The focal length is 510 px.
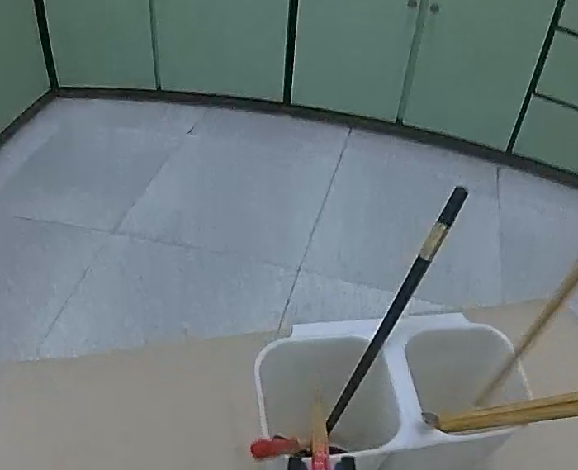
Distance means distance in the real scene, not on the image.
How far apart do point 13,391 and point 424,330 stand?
0.336 meters

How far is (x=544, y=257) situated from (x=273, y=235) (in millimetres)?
741

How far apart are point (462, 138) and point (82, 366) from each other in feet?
4.796

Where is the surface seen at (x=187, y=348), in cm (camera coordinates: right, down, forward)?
(-8.6, 9.3, 41.4)

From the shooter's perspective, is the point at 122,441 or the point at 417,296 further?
the point at 417,296

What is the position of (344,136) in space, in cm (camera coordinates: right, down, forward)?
(17.7, -32.6, 164.3)

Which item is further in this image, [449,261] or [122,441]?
[449,261]

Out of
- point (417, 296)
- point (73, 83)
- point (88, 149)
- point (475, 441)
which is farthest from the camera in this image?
point (73, 83)

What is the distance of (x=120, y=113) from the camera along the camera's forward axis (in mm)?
1739

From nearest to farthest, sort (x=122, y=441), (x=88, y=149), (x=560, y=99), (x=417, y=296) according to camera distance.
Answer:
(x=122, y=441), (x=417, y=296), (x=560, y=99), (x=88, y=149)

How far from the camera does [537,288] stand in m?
1.190

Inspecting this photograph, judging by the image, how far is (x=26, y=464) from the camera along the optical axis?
328 millimetres

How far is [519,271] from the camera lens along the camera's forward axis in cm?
123.3

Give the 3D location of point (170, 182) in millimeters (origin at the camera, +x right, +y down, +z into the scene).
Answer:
(-336, -157, 1430)

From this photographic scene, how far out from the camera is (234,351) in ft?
1.356

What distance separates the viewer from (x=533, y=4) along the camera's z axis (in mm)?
1213

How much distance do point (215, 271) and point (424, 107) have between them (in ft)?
2.810

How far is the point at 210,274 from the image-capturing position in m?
1.173

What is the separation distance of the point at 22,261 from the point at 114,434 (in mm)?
1015

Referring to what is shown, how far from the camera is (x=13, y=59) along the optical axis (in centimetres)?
154.9

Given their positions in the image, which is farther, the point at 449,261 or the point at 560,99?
the point at 560,99

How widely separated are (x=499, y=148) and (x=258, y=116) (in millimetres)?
807

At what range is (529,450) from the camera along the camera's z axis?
13.88 inches
